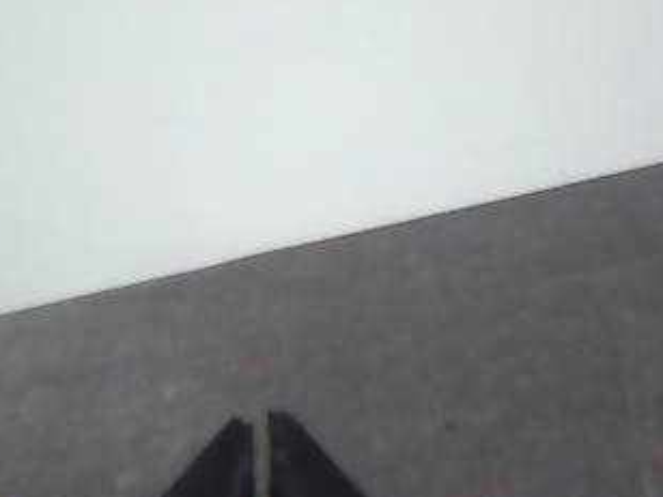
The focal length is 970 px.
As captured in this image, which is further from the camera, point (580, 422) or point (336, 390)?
point (336, 390)

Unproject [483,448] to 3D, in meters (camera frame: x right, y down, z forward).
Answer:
(0.076, 0.101, 0.502)

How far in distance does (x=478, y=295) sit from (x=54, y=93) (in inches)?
13.71

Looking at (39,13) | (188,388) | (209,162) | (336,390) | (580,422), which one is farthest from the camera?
(209,162)

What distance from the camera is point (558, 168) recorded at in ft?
2.479

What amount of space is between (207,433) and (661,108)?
16.37 inches

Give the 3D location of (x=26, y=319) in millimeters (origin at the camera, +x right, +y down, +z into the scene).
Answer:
(-246, 58, 773)

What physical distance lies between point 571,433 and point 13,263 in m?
0.480

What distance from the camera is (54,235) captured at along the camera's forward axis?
2.533 ft

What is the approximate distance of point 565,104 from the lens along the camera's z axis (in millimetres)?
734

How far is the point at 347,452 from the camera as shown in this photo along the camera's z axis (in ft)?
1.714

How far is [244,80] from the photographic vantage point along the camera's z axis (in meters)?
0.721

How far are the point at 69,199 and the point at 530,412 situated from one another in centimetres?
41.1

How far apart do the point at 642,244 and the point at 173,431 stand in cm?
32.6

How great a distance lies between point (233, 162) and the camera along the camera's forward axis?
29.47 inches

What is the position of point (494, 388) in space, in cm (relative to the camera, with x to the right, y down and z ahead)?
(8.8, 7.6, 54.4)

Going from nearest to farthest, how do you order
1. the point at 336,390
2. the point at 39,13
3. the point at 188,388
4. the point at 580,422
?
the point at 580,422, the point at 336,390, the point at 188,388, the point at 39,13

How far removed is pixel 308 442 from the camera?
116 millimetres

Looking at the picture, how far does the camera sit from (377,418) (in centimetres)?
54.3

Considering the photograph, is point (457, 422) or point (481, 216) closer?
point (457, 422)

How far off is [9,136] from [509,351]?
0.413m

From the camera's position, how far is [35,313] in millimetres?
778

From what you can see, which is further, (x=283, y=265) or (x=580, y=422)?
(x=283, y=265)
